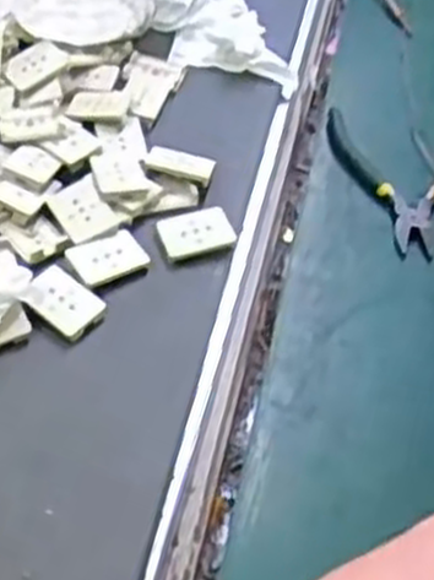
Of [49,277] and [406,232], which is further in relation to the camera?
[406,232]

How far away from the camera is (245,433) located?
50.8cm

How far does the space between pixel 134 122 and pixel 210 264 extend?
109 millimetres

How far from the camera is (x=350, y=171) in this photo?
61.8 cm

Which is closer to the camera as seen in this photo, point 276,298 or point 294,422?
point 294,422

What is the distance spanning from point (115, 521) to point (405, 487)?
153 mm

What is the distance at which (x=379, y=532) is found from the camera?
0.491 meters

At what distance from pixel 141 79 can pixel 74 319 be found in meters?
0.191

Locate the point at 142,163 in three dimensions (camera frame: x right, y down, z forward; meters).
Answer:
(-0.041, -0.070, 0.541)

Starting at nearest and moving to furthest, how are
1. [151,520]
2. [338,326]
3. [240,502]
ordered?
[151,520] < [240,502] < [338,326]

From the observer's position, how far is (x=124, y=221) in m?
0.517

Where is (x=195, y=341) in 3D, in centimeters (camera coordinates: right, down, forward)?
(-1.1, 2.5, 49.4)

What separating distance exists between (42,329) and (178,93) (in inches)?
7.87

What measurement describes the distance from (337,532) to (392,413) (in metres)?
0.069

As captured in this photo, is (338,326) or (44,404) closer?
(44,404)

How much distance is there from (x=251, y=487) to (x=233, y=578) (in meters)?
0.043

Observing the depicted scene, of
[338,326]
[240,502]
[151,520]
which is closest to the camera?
[151,520]

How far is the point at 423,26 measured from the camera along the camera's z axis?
0.736 meters

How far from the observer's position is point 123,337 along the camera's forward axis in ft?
1.587

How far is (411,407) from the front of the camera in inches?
20.62

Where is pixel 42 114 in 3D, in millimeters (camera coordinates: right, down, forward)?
(-100, -100, 551)

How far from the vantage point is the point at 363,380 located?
20.63 inches

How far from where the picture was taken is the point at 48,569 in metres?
0.405
